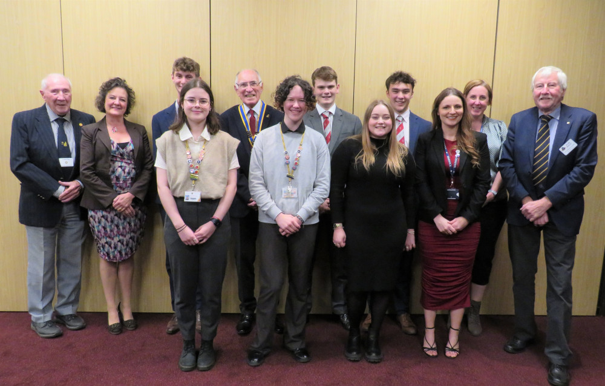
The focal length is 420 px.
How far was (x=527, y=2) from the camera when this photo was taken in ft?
11.2

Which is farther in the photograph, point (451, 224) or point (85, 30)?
point (85, 30)

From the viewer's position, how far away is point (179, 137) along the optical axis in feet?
8.36

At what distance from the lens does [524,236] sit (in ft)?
9.48

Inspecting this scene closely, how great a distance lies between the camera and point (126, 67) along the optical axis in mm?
3404

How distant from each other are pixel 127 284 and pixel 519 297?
9.73ft

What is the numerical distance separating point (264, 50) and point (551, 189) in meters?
2.34

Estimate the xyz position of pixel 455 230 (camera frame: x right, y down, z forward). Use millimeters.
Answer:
(1013, 246, 2756)

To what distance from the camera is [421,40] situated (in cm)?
344

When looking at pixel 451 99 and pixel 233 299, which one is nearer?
pixel 451 99

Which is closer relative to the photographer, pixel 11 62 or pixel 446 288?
pixel 446 288

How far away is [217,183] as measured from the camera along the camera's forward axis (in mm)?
2553

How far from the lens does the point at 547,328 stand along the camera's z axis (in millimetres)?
2744

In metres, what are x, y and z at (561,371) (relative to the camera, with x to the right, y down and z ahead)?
(1.64, 1.13, 2.64)

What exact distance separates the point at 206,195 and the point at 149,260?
1.41 m

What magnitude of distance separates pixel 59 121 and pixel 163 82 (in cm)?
83

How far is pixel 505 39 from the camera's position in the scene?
3439mm

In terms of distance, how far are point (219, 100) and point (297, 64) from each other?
2.34 ft

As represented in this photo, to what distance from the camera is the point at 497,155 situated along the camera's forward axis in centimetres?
312

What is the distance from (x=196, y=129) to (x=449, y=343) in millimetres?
2255

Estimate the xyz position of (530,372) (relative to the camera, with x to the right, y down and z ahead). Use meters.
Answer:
(1.49, 1.17, 2.73)
